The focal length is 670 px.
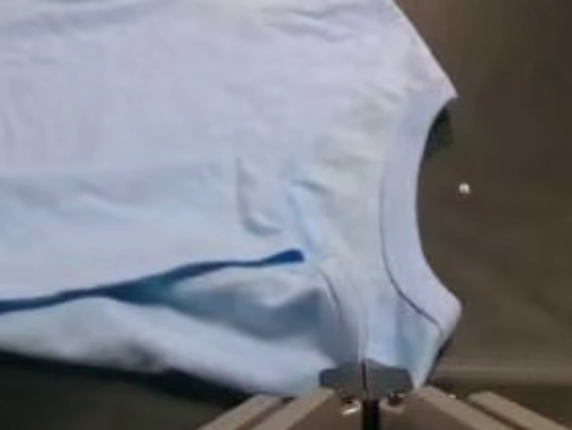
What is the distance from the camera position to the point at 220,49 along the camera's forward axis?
0.392 m

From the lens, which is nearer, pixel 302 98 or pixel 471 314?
pixel 471 314

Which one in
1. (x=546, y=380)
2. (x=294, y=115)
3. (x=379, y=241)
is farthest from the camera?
(x=294, y=115)

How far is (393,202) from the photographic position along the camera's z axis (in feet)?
0.971

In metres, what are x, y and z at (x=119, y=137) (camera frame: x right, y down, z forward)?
(-0.079, -0.037, 0.325)

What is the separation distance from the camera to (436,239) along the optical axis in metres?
0.300

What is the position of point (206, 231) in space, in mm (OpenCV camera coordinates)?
(-33, 7, 285)

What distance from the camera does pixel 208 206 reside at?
0.954 ft

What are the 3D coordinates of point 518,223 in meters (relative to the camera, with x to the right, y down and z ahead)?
(0.109, 0.004, 0.308)

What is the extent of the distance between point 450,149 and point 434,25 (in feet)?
0.417

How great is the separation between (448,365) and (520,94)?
190mm

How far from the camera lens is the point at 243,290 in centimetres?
26.2

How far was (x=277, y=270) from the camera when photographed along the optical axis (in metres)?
0.265

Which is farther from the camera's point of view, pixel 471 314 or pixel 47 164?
pixel 47 164

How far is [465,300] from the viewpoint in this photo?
10.85 inches

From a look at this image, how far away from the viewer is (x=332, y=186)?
0.295 meters

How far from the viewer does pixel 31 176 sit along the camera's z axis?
0.302 m

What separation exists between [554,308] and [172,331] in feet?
0.513

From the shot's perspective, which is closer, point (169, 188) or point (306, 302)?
point (306, 302)

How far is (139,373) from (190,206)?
7.5 centimetres

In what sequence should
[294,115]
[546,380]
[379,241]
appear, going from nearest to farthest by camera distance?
[546,380] < [379,241] < [294,115]

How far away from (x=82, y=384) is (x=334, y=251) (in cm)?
10.9

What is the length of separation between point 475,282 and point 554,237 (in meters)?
0.050
